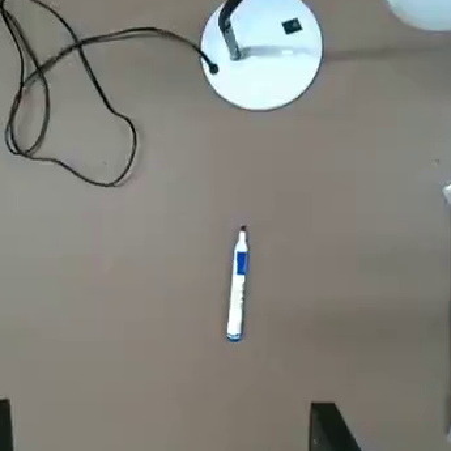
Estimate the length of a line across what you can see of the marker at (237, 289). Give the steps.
Real size: about 13.8 cm
Edge pixels: (233, 341), (242, 227)
Apparent size = sqrt((242 - 233)^2 + (341 - 227)^2) = 114 px
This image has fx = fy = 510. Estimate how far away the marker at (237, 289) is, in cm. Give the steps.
Distance = focal length * real size / apparent size = 510 * 13.8 / 114 = 61.7 cm
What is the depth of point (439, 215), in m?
0.588
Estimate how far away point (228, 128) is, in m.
0.606
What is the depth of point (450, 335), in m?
0.593
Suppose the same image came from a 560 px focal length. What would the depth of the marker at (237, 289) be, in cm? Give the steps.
Distance = focal length * real size / apparent size = 560 * 13.8 / 114 = 67.8 cm
